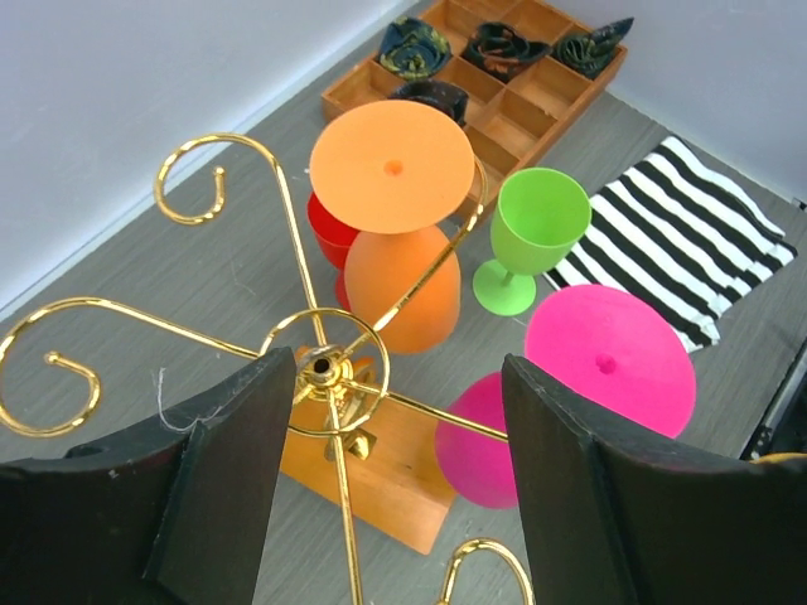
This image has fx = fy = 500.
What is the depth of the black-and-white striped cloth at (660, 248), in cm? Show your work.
Real size ~ 20.5 cm
Edges: (599, 192), (726, 309)
Size in pixels = sqrt((726 - 599)**2 + (309 - 192)**2) = 173 px
Distance from the camera = focal length * real size / size in pixels = 500 * 20.5 / 173 = 59.2 cm
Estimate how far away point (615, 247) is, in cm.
60.0
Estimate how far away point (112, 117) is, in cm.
52.9
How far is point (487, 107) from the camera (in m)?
0.637
